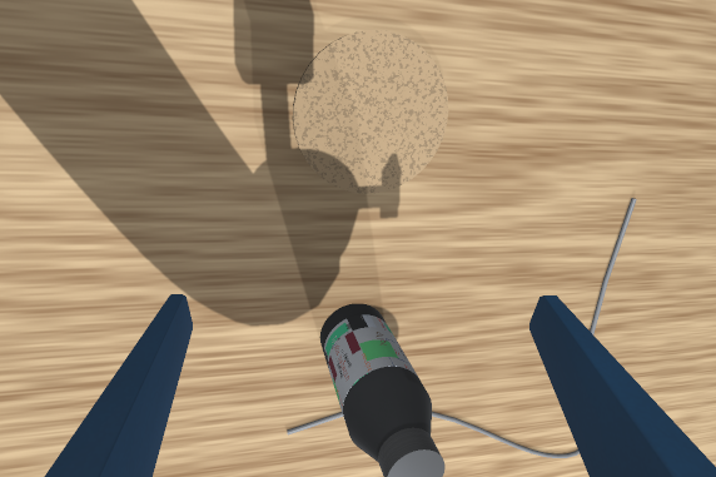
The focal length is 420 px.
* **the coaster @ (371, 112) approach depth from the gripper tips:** 17.2 centimeters
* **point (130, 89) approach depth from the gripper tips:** 15.3 centimeters
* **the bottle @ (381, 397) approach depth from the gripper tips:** 5.2 centimeters
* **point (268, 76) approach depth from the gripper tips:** 17.0 centimeters
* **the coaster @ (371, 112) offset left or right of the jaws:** right: 1.8 centimeters
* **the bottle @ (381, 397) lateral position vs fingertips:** right: 1.9 centimeters
